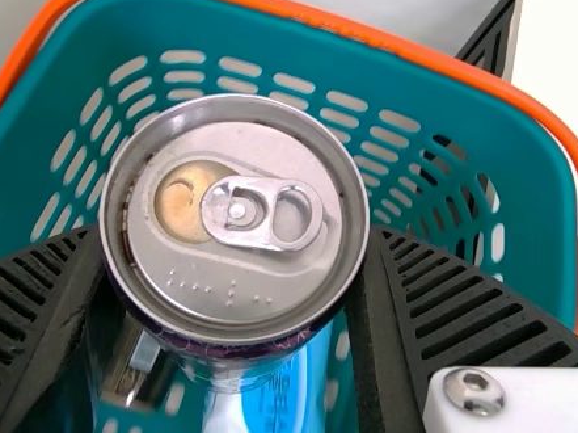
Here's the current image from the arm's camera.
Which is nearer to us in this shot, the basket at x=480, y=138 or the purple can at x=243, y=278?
purple can
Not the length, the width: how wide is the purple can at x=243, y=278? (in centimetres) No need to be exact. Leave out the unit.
6
